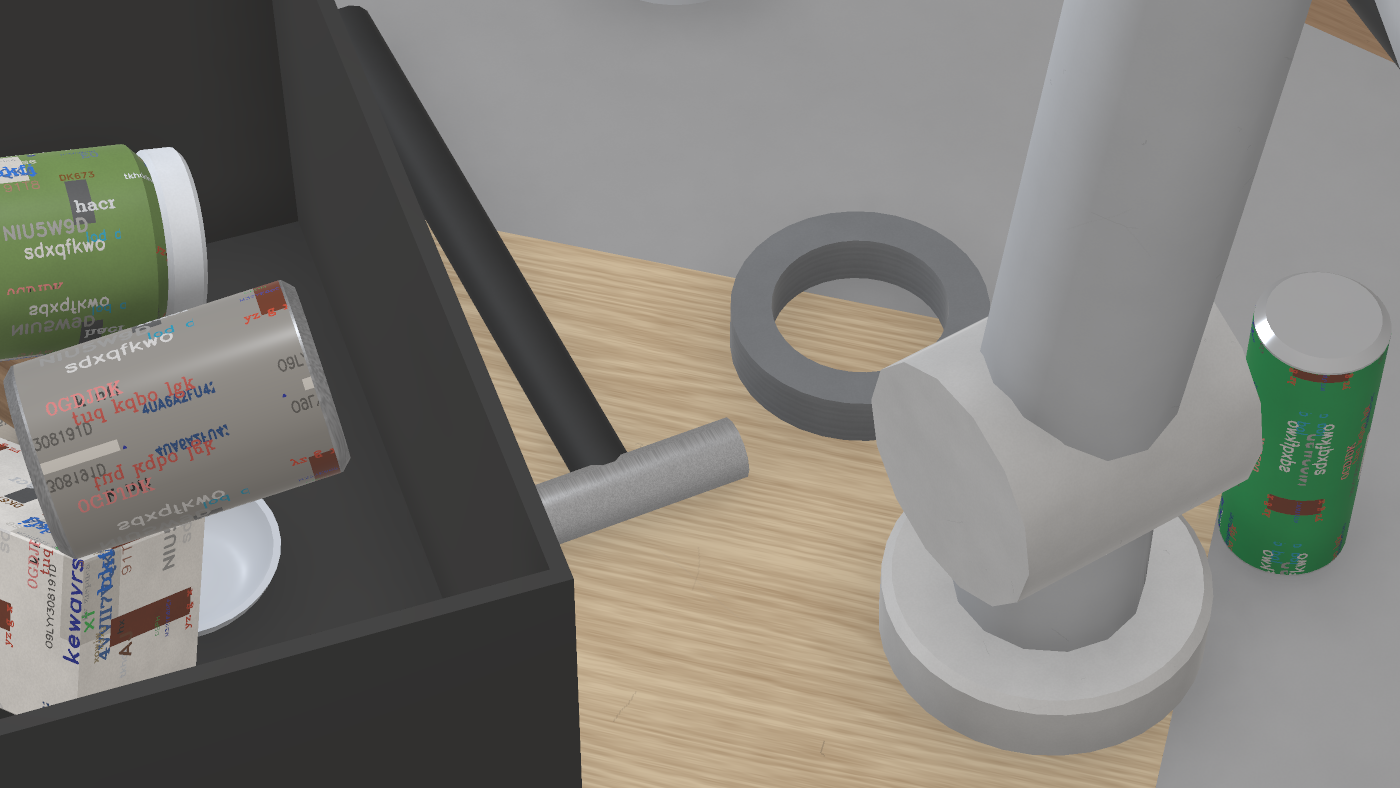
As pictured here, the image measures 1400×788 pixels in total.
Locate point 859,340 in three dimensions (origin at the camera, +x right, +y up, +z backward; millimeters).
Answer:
(69, 23, -1568)

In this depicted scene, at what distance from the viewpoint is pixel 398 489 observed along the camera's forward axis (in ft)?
4.951

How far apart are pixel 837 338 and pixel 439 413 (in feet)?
0.879

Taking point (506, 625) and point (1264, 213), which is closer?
point (506, 625)

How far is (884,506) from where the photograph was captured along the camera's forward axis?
1.508 meters

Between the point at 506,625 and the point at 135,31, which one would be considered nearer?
the point at 506,625

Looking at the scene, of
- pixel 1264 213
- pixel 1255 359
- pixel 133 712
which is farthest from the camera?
pixel 1264 213

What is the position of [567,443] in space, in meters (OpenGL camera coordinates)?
(-0.055, -0.021, -1.503)

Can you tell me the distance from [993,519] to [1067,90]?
0.686 feet

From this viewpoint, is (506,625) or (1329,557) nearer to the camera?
(506,625)

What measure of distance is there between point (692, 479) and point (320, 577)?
158 millimetres

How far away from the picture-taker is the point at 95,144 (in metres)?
1.534

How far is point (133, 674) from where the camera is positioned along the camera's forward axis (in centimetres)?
136.5

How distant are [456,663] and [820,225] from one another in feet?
1.379

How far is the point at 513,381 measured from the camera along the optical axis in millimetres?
1552

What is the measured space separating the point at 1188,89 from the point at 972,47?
0.547 m

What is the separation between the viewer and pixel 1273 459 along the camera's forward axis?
1430 mm

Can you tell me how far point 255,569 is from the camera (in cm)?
146.9

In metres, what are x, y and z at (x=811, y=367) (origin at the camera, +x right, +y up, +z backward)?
(0.047, 0.011, -1.526)

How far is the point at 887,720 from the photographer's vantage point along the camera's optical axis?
143.6cm

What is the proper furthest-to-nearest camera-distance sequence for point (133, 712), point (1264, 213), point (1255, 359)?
point (1264, 213) > point (1255, 359) > point (133, 712)

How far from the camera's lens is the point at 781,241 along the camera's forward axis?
157.3 centimetres

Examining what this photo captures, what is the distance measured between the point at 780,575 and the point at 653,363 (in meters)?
0.127
